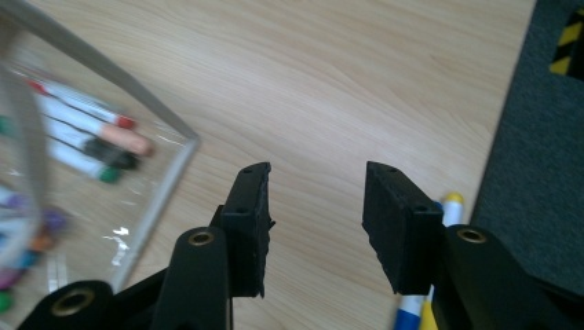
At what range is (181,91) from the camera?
29.3 cm

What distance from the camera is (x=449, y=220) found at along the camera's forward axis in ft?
0.78

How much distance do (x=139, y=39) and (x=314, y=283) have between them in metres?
0.30

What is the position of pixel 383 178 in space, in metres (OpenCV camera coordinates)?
(0.028, 0.004, 0.090)

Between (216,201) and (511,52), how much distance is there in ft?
1.08

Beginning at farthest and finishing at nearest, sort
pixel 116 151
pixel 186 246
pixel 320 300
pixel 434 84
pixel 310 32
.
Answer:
pixel 310 32, pixel 434 84, pixel 116 151, pixel 320 300, pixel 186 246

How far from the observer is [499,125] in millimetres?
282

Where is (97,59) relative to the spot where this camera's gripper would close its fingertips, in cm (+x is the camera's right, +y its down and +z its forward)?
(-11.1, -6.2, 4.3)

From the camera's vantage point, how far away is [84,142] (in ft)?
0.86

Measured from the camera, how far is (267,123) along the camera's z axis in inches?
11.07

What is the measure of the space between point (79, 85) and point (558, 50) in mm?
1456

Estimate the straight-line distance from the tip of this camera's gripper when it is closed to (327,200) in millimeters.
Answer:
149

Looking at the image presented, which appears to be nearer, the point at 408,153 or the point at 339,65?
the point at 408,153

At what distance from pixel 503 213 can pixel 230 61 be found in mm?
939

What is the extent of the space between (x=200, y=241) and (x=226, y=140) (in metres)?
0.21

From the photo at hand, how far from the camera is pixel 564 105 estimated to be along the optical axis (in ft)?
3.30

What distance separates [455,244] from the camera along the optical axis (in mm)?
65

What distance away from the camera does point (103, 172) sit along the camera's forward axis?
25.7cm

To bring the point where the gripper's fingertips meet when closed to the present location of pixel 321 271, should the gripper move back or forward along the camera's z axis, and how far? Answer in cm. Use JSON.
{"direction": "forward", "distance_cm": 12.7}

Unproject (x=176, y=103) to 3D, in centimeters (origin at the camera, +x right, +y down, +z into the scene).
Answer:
(-11.1, -5.9, 28.9)

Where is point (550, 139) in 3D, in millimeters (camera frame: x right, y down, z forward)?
(841, -83, 966)

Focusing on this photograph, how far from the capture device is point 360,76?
29.7 centimetres

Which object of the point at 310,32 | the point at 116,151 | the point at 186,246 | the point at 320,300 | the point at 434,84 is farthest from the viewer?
the point at 310,32

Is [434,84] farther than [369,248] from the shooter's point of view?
Yes

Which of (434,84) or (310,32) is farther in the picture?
(310,32)

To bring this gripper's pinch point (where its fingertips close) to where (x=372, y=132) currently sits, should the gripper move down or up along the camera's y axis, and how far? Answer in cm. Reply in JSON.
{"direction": "up", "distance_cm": 3.7}

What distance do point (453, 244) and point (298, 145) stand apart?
0.701 ft
